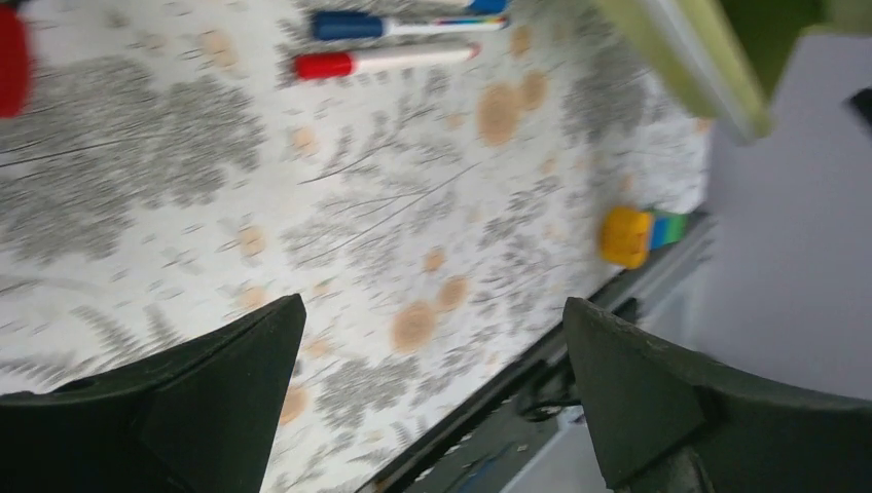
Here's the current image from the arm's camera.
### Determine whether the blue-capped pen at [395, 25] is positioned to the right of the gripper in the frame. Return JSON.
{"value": false}

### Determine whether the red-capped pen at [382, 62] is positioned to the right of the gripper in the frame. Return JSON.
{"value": false}

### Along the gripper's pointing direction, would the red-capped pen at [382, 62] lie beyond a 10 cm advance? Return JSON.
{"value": true}

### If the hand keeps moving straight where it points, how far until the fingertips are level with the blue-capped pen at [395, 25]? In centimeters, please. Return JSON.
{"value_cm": 17.7}

